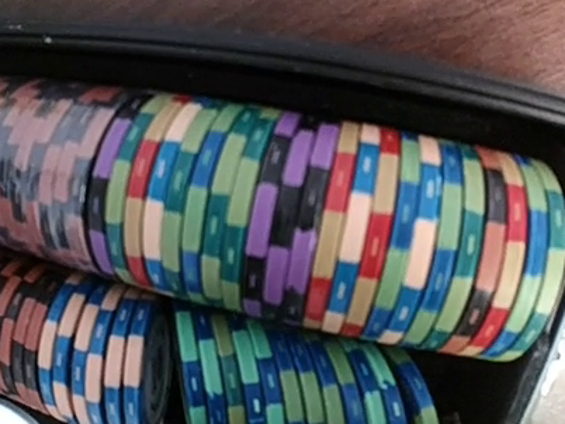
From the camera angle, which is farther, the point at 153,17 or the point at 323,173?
the point at 153,17

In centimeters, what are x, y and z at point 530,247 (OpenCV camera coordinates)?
(3.8, 0.6, 6.5)

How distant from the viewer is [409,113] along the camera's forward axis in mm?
85

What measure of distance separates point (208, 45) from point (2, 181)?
4.7cm

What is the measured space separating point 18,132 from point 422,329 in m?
0.080

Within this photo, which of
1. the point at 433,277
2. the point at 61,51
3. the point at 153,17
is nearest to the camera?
the point at 433,277

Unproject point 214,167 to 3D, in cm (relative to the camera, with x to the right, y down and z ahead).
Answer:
(-1.1, -0.7, 7.3)

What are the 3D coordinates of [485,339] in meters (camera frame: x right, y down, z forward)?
(0.033, 0.021, 0.071)

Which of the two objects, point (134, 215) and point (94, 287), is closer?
point (134, 215)

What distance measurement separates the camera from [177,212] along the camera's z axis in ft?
0.241

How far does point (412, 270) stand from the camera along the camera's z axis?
6.8cm

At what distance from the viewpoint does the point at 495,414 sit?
0.080m

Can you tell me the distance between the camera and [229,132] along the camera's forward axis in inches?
2.99

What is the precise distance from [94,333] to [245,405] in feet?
0.112

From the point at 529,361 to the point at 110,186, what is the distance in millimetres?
79

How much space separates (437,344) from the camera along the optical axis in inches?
2.98

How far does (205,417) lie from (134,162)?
0.050 metres

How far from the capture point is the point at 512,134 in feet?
0.257

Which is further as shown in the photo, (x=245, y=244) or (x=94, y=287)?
(x=94, y=287)

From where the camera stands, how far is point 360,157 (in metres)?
0.072

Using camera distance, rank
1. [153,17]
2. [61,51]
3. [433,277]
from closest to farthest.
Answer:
[433,277]
[61,51]
[153,17]

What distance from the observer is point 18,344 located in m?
0.091
